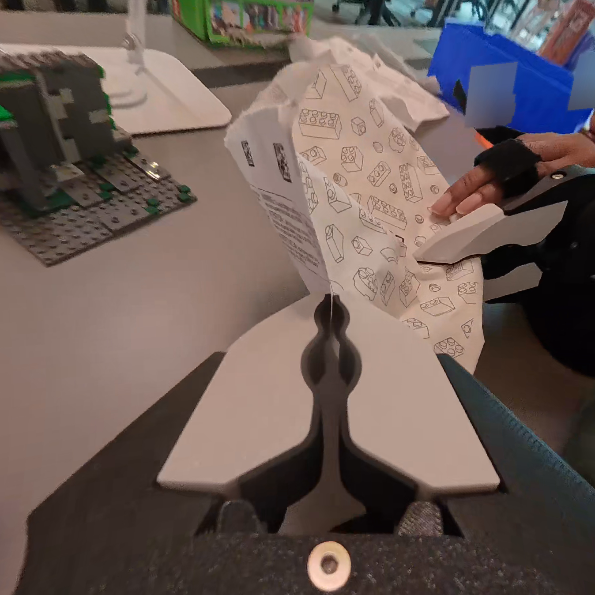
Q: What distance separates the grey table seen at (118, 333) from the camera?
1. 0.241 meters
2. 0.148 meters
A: 1
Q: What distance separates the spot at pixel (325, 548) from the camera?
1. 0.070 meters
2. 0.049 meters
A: 2
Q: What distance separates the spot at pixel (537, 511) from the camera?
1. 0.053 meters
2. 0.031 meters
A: 1
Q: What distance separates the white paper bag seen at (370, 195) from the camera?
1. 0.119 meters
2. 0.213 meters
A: 2
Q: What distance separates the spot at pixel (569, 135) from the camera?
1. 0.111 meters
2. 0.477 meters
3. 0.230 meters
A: 3
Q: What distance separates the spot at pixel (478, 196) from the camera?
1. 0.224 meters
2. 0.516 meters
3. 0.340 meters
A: 1
